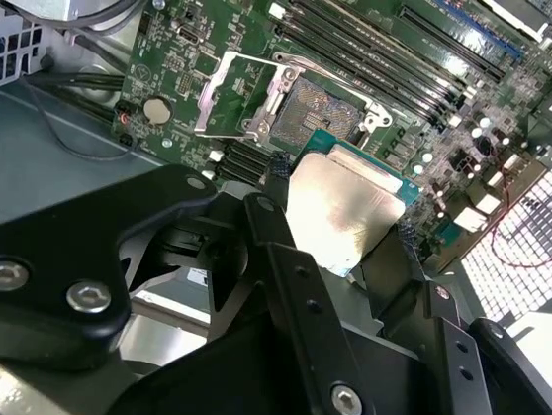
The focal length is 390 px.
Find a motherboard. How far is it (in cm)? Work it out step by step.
Position in the image: (430, 84)
Edges: (114, 129), (526, 129)
Size in pixels = 526 - 114 = 412 px
True size ~ 32.9 cm
Depth = focal length * true size / size in pixels = 390 * 32.9 / 412 = 31.1 cm
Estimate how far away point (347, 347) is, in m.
0.074
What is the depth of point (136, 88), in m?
0.297
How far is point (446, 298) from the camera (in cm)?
11.9
